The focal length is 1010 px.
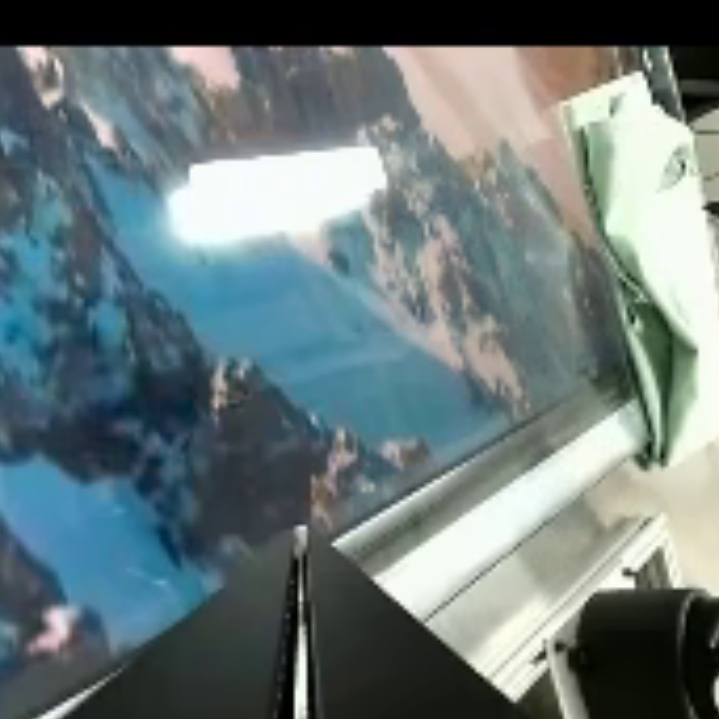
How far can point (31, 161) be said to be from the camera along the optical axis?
418 millimetres

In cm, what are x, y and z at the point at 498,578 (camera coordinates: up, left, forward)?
(-14.3, -9.1, 66.1)

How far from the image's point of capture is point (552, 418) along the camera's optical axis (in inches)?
29.74

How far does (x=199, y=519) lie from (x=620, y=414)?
0.485 metres

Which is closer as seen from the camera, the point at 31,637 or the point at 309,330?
the point at 31,637

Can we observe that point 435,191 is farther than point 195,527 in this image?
Yes

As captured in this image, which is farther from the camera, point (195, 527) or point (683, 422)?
point (683, 422)

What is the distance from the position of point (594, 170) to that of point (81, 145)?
523 mm

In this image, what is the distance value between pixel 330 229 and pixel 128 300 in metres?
0.161

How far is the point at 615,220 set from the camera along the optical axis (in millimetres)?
857

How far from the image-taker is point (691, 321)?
90.5 centimetres

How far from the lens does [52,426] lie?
0.406 m

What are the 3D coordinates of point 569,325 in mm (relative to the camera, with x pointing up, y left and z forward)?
(26, -164, 802)

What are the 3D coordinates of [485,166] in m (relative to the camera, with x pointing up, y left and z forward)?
(0.137, -0.089, 0.734)

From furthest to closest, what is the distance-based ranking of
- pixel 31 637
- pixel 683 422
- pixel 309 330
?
pixel 683 422 → pixel 309 330 → pixel 31 637

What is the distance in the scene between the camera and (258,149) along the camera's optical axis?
536 mm

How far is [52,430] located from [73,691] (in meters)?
0.106

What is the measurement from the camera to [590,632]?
67.2 cm

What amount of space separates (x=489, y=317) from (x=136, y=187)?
1.026ft

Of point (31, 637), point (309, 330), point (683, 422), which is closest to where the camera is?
point (31, 637)

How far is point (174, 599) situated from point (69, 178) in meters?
0.190

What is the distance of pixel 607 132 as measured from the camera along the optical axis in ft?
2.763

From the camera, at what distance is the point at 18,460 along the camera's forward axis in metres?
0.391
